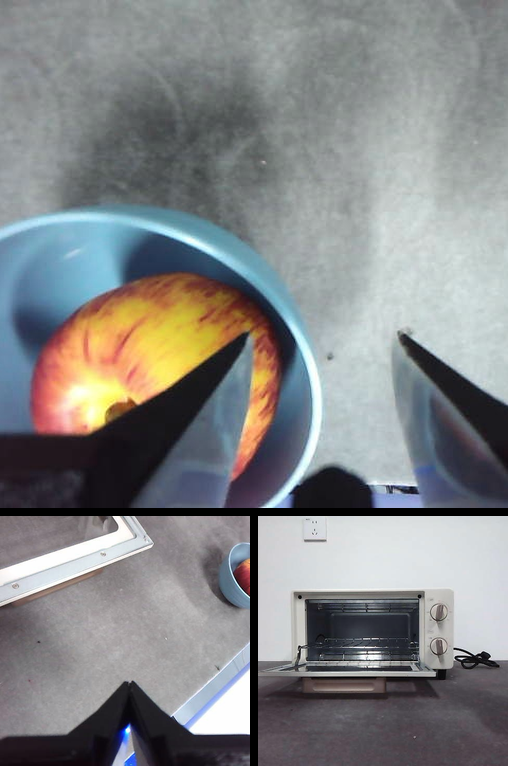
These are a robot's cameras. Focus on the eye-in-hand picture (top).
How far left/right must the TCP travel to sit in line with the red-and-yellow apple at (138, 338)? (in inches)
2.1 left

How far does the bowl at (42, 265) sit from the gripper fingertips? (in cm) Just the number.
10.9

